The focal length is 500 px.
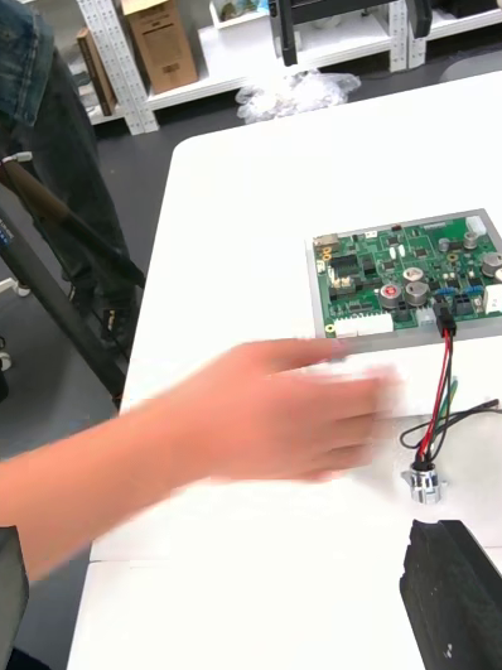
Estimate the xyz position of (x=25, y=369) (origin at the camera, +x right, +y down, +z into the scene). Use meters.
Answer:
(-0.789, 0.119, 1.698)

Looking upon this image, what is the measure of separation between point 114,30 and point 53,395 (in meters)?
1.747

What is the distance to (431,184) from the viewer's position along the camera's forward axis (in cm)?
81.2

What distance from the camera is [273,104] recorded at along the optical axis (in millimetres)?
2117

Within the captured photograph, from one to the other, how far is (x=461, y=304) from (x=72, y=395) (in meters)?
1.374

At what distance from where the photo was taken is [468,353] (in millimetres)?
593

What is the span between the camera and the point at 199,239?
0.851 metres

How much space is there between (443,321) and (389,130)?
644 millimetres

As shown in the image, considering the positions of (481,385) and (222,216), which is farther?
(222,216)

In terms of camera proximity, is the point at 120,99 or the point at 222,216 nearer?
the point at 222,216

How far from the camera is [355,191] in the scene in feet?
2.766

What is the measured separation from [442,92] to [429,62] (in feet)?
5.532

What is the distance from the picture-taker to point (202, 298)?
2.468 ft

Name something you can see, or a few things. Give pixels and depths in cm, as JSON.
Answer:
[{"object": "socket", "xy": [423, 482], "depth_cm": 48.5}]

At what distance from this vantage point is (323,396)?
0.303 metres

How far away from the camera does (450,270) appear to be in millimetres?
496

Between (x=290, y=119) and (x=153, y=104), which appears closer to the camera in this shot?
(x=290, y=119)

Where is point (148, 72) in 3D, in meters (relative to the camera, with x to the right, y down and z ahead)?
(-0.521, -1.335, 2.427)
